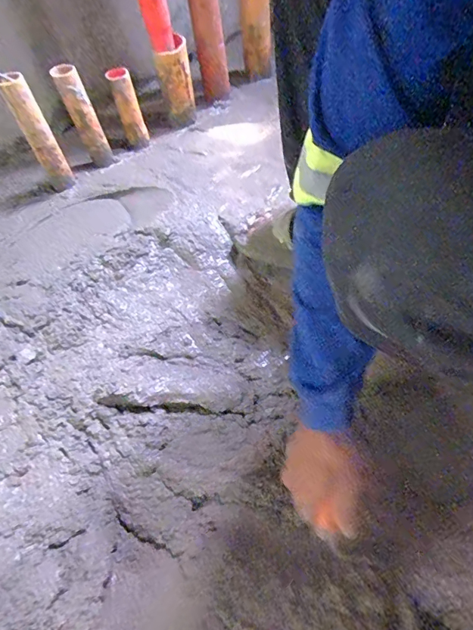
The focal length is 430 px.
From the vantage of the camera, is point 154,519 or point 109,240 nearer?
point 154,519

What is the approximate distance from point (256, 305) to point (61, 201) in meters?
0.406

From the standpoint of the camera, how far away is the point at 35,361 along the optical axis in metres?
0.621

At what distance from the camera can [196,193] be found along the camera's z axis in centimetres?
79.1

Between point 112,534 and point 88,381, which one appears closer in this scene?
point 112,534

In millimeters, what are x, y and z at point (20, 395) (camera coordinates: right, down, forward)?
(-281, 107, 589)

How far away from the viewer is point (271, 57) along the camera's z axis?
1029 millimetres

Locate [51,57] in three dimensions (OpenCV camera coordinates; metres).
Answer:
(-0.383, -0.542, 0.974)

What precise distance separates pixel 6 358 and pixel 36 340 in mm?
45

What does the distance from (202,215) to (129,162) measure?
0.216 meters

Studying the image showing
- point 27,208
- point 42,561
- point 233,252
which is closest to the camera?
point 42,561

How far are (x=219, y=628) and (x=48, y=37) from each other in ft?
3.468

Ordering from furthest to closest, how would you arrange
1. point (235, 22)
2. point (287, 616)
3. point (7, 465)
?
point (235, 22), point (7, 465), point (287, 616)

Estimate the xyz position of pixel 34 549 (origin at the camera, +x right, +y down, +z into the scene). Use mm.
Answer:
(-217, 256, 475)

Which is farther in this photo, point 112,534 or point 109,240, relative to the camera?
point 109,240

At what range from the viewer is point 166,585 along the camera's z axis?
1.479 feet

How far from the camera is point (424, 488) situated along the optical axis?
473mm

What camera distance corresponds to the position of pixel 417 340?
48.4cm

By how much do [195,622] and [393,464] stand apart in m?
0.271

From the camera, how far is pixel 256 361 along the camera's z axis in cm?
60.3

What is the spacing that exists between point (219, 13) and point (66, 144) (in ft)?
1.380

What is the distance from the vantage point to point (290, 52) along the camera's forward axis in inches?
19.65

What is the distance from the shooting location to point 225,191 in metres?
0.793
